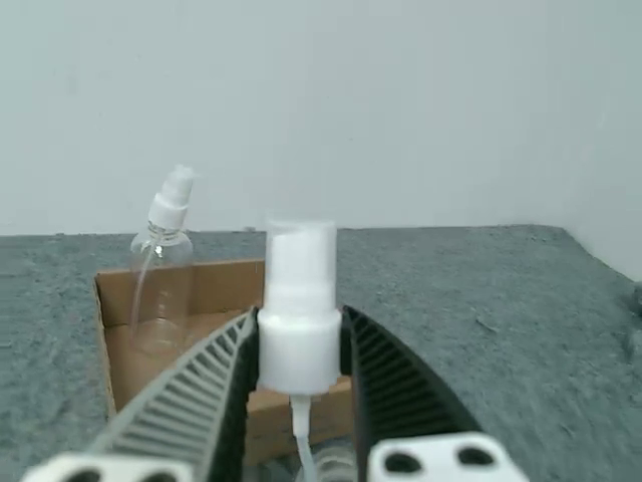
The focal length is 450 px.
Operator: What depth would a depth sensor at the camera report for the spot at <426, 376>? [cm]
Robot: 9.8
Operator: What depth would a depth sensor at the camera report for the spot at <47, 382>? [cm]
Robot: 31.3
Operator: What depth would a depth sensor at the camera report for the spot at <379, 355>? [cm]
Robot: 11.0
Operator: What depth would a depth sensor at the camera report for the spot at <397, 89>? [cm]
Robot: 55.2
Operator: What depth would a depth sensor at the camera report for the spot at <274, 259>? [cm]
Robot: 12.8
Operator: What depth would a depth sensor at the camera report for the spot at <260, 16>? [cm]
Robot: 45.6
Operator: Checking: how far is the spot at <194, 219> from my camera right now? [cm]
Robot: 53.5
Operator: Please give distance of the spot at <194, 219> from the spot at <426, 376>. [cm]
Robot: 47.4
